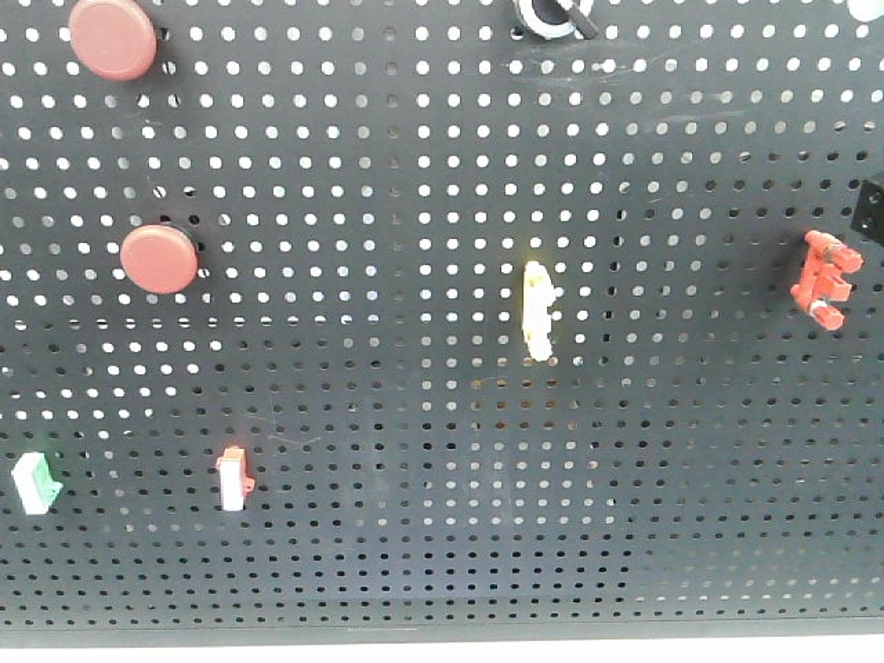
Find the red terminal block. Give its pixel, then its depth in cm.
(822, 283), 37.3 cm
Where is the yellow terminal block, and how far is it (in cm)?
(536, 322), 36.7 cm
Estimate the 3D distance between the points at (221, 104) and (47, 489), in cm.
27.5
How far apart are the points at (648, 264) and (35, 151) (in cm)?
34.1
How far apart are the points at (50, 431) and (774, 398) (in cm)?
46.5
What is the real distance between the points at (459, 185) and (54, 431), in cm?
30.1
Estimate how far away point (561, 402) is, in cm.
43.4
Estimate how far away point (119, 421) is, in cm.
43.6
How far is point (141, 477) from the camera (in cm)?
45.5
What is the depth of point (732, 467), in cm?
46.1
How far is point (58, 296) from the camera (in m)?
0.393
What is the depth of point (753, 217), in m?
0.387
